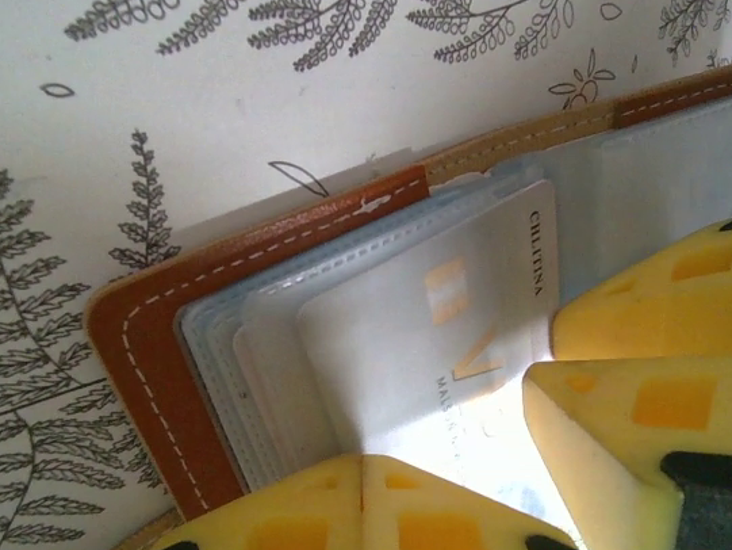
1. i need the depth for pixel (642, 23)
[inches] Reply in plain English.
Seen from the camera, pixel (642, 23) lies at a depth of 4.5 in.
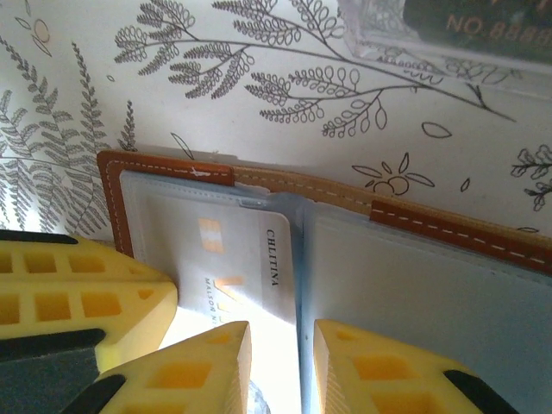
2. i need the depth for pixel (415, 211)
[inches] Reply in plain English.
Seen from the camera, pixel (415, 211) lies at a depth of 3.1 in.
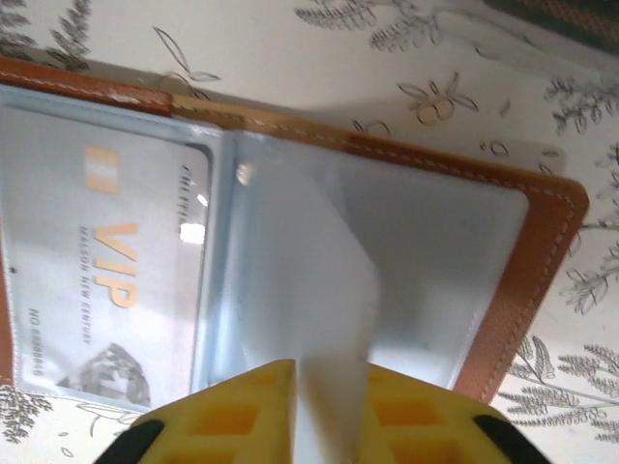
3. i need the depth for pixel (171, 280)
[inches] Reply in plain English.
Seen from the camera, pixel (171, 280) lies at a depth of 4.2 in.
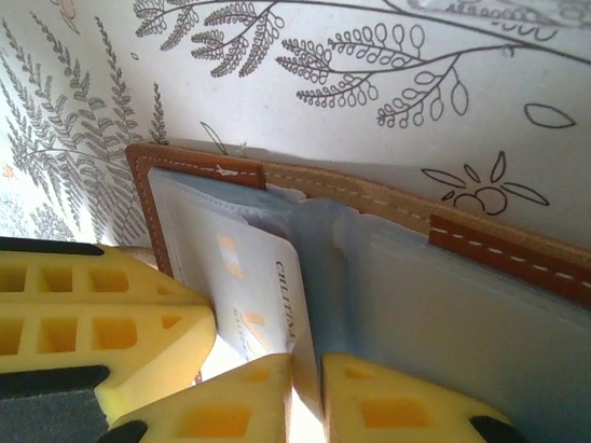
4. i need the depth for pixel (33, 333)
[inches] Reply in plain English.
Seen from the camera, pixel (33, 333) lies at a depth of 3.7 in.
